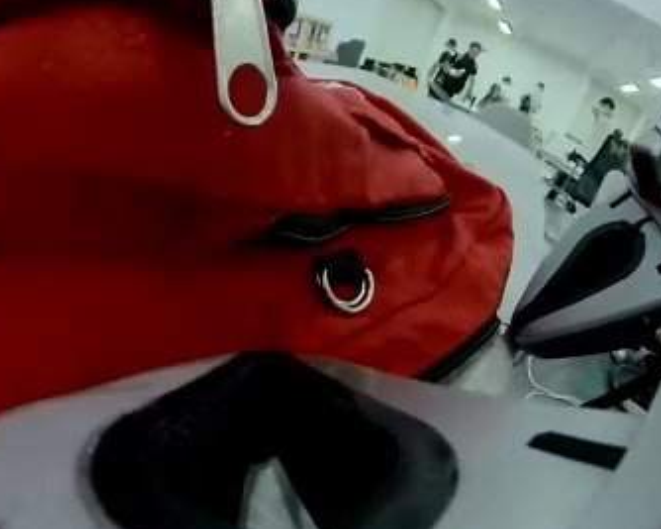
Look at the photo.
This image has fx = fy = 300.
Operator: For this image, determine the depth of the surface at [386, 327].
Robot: 14.0 cm
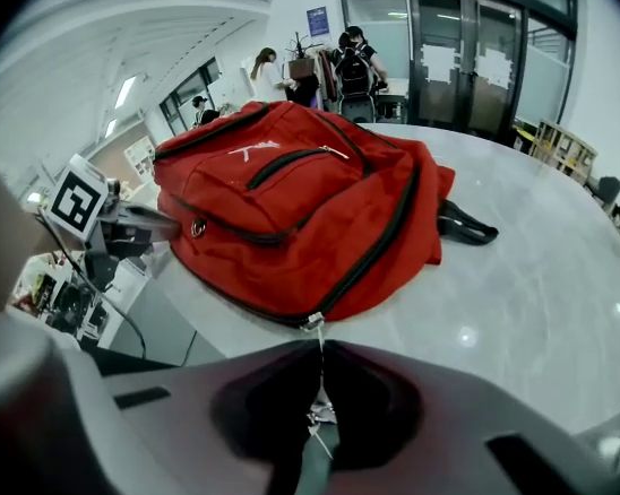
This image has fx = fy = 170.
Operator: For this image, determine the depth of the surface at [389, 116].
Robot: 220.4 cm
